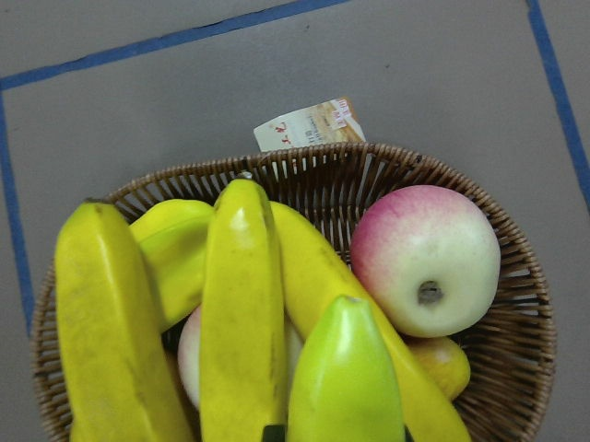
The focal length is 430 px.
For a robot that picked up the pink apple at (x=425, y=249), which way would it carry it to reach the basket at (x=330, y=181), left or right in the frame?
left

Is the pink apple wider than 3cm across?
yes

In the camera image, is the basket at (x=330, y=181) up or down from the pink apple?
up

